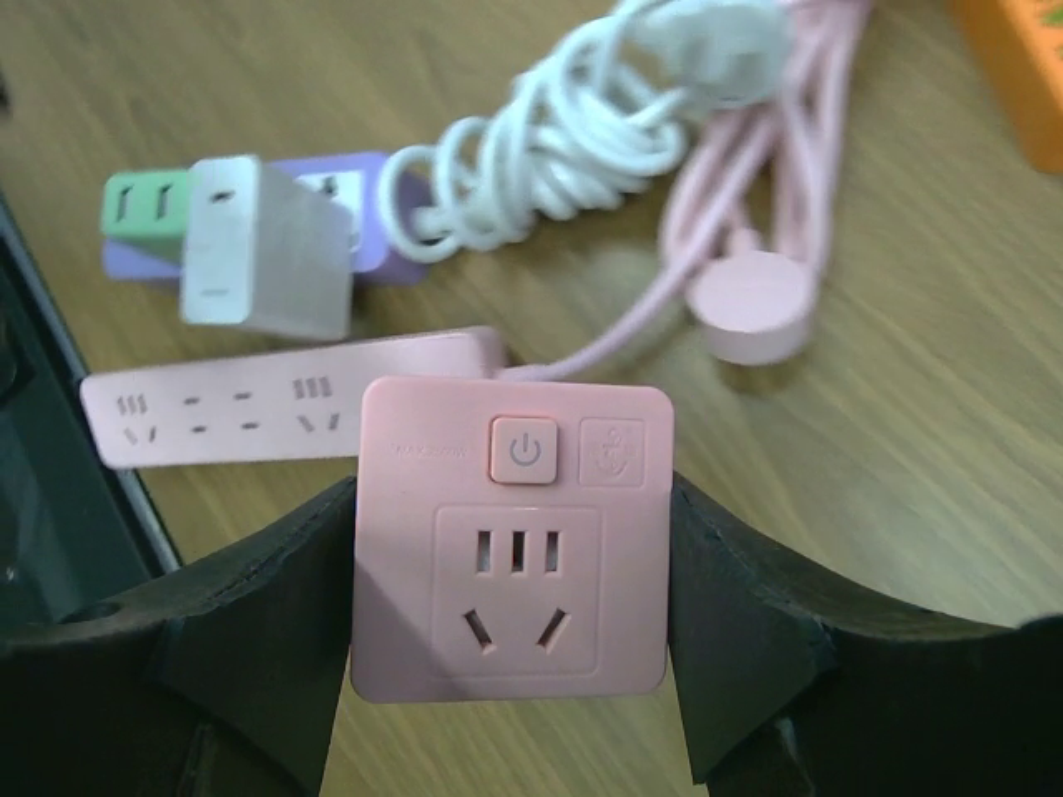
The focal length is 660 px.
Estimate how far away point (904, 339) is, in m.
0.222
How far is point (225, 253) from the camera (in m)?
0.217
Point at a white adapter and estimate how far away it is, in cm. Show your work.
Location: (268, 241)
Opposite edges: (184, 238), (350, 255)
Size in pixels = √((350 − 184)² + (255 − 238)²) = 167 px
Real size ≈ 5.9 cm
Distance from the camera = focal length × real size ÷ size in pixels = 660 × 5.9 ÷ 167 = 23.3 cm
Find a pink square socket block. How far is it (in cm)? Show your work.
Location: (510, 523)
Opposite edges: (507, 697), (517, 382)
Size in pixels = √((517 − 507)² + (697 − 382)²) = 315 px
Real size ≈ 5.7 cm
Distance from the camera = focal length × real size ÷ size in pixels = 660 × 5.7 ÷ 315 = 11.9 cm
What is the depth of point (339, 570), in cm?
12.2
